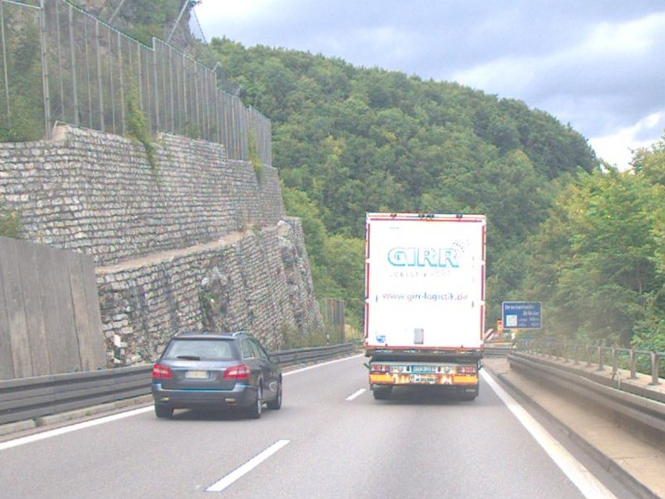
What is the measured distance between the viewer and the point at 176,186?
45.8 meters

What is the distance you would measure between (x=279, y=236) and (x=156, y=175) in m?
31.5

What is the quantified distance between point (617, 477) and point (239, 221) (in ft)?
150

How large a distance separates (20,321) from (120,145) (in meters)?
15.4

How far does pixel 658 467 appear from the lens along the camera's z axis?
44.5 ft

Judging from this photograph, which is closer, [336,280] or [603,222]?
[336,280]

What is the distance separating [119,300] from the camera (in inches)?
1252

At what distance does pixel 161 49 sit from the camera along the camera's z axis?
46897 millimetres

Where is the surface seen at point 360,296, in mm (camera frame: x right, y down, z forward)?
(594, 924, 27446)

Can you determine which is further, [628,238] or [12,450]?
[628,238]

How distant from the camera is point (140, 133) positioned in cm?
4113

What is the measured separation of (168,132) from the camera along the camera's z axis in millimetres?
47218

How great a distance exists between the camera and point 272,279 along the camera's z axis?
63547 millimetres

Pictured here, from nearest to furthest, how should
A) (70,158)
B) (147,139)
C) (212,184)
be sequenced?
(70,158), (147,139), (212,184)

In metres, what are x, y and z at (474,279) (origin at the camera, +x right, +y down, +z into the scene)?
(2.93, 0.59, 27.32)

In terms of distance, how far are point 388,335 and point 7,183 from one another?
899 cm

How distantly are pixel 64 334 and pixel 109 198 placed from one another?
10.2 meters

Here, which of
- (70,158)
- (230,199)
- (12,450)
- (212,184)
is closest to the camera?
(12,450)

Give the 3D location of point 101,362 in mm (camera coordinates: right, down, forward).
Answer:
(-4819, 2259, 28087)

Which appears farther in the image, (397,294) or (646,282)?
(646,282)

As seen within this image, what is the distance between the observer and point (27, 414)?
841 inches

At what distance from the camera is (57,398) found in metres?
23.1

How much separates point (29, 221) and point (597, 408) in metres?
13.7
